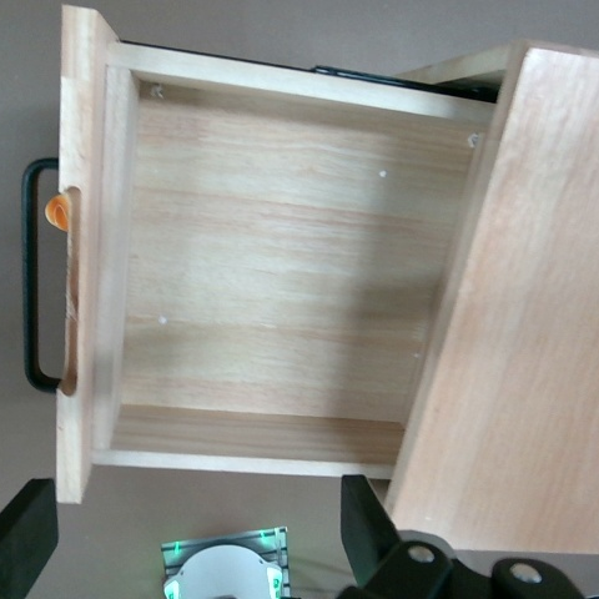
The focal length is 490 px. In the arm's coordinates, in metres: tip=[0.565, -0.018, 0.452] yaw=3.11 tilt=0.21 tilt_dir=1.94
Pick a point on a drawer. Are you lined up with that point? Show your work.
Drawer: pixel (278, 287)
Going straight down, the gripper lands at: (189, 267)
Gap right in the image ≈ 0.073 m
Gap up in the image ≈ -0.021 m
Image right, in the arm's axes = (cos(yaw), sin(yaw)) = (cos(3.11), sin(3.11)) = (-1.000, 0.032)
Image up, in the arm's axes = (-sin(yaw), cos(yaw)) = (-0.032, -1.000)
Move = gap right × image right + gap up × image up = 0.073 × (-1.000, 0.032) + (-0.021) × (-0.032, -1.000) = (-0.072, 0.023) m
Target = tip + move = (0.565, -0.018) + (-0.072, 0.023) = (0.493, 0.005) m
Distance to move = √((-0.072)² + 0.023²) = 0.076 m
Lined up (within 0.02 m)? 0.076 ≥ 0.02, so no
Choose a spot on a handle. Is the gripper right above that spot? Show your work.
Handle: pixel (29, 287)
Going straight down, the gripper lands at: (189, 267)
Gap right in the image ≈ -0.114 m
Gap up in the image ≈ 0.001 m
Image right, in the arm's axes = (cos(yaw), sin(yaw)) = (cos(3.11), sin(3.11)) = (-1.000, 0.032)
Image up, in the arm's axes = (-sin(yaw), cos(yaw)) = (-0.032, -1.000)
Move = gap right × image right + gap up × image up = -0.114 × (-1.000, 0.032) + 0.001 × (-0.032, -1.000) = (0.114, -0.005) m
Target = tip + move = (0.565, -0.018) + (0.114, -0.005) = (0.679, -0.023) m
Distance to move = √(0.114² + (-0.005)²) = 0.114 m
Lined up (within 0.02 m)? 0.114 ≥ 0.02, so no
